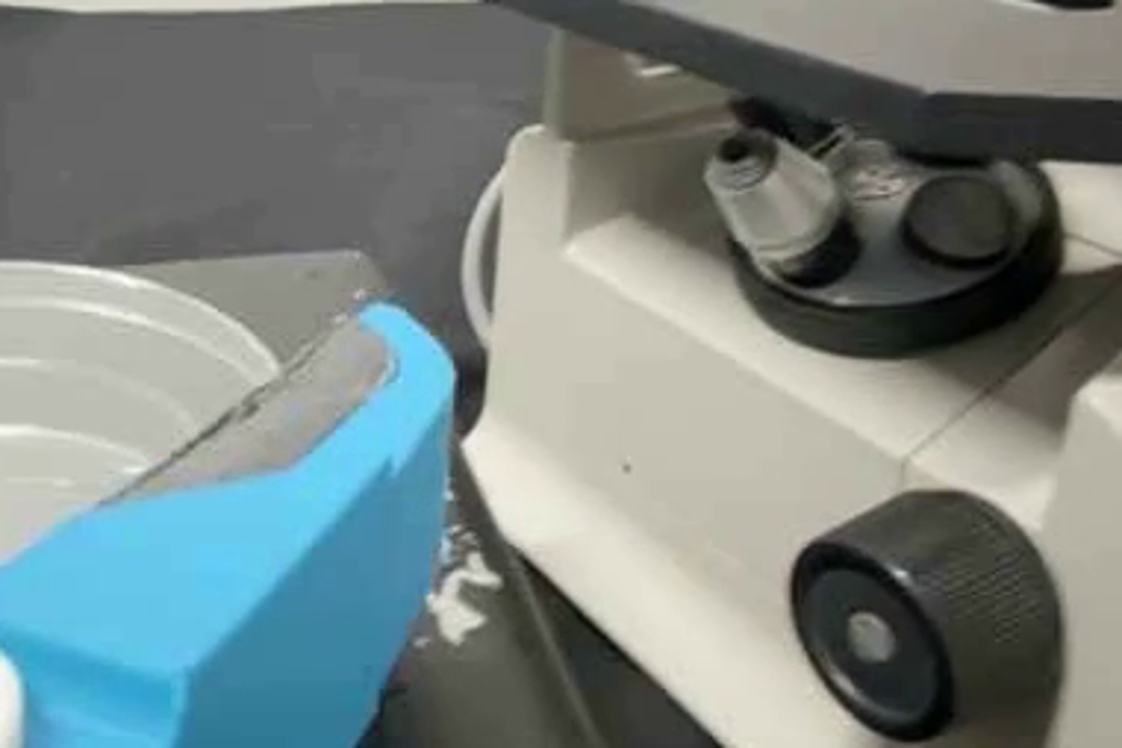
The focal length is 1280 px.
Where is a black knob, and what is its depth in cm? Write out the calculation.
Position in the image: (923, 602)
Edge pixels: (807, 652), (1047, 572)
Size in the image = √((1047 − 807)² + (652 − 572)²) = 253 px
True size ≈ 4.9 cm
Depth = focal length × true size ÷ size in the image = 1280 × 4.9 ÷ 253 = 24.8 cm
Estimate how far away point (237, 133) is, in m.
0.761
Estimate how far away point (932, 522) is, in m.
0.254
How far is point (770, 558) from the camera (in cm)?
31.5
